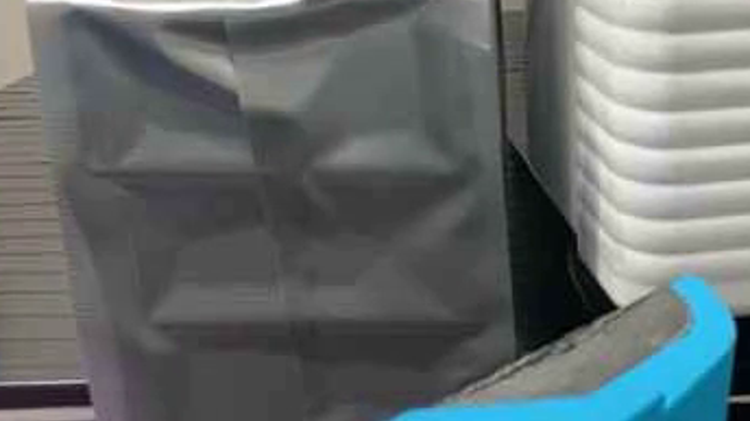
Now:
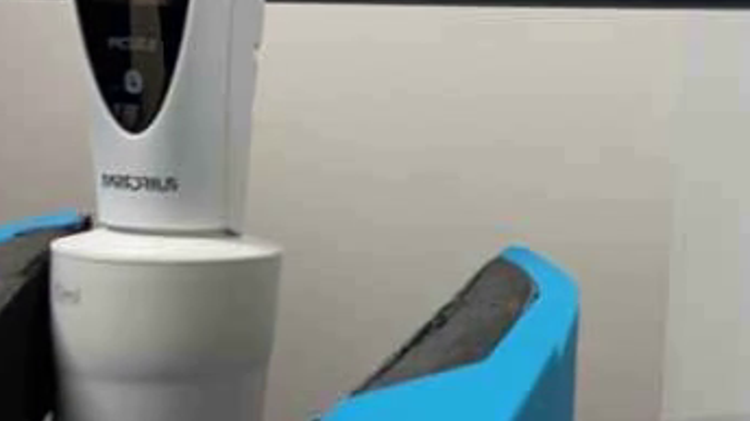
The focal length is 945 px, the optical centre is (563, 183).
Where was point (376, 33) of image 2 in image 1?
out of view
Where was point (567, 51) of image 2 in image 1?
out of view
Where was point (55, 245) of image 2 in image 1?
out of view
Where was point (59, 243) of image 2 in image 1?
out of view
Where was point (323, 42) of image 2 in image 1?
out of view
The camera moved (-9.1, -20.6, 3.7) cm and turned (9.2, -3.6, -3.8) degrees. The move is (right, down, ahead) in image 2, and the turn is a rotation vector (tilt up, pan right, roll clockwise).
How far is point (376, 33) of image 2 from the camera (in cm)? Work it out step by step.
Same point in image 1: out of view, so can't triangulate
Depth by eye ≈ 78.1 cm
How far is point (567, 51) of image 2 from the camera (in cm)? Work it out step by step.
Same point in image 1: out of view, so can't triangulate
Depth by eye ≈ 76.0 cm
